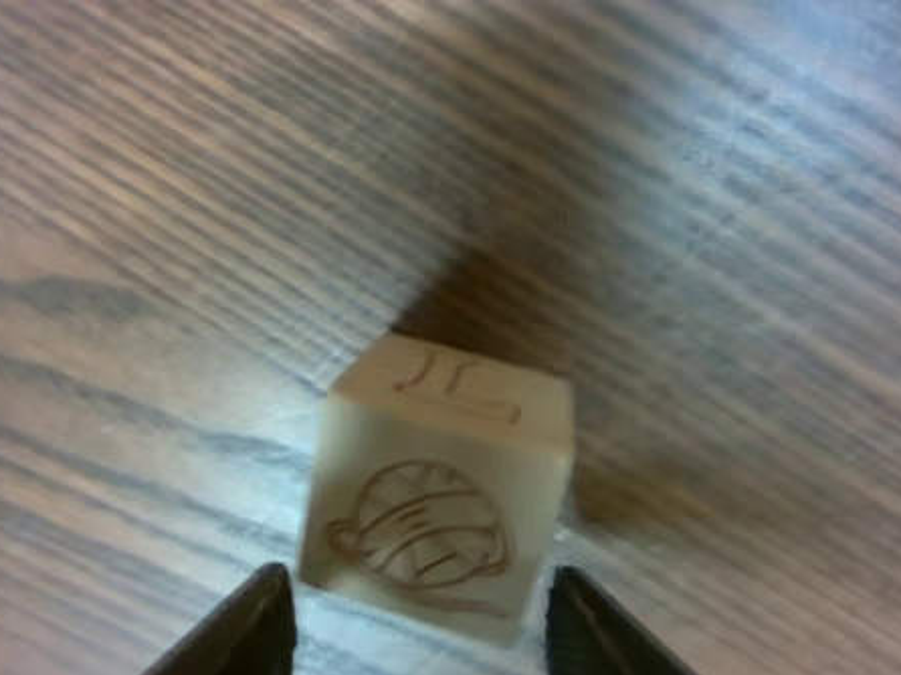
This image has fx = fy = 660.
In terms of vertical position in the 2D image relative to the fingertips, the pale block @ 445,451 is further up.
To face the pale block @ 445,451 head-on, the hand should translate 0in to the right and 1in up.
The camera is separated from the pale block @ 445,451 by 3in.
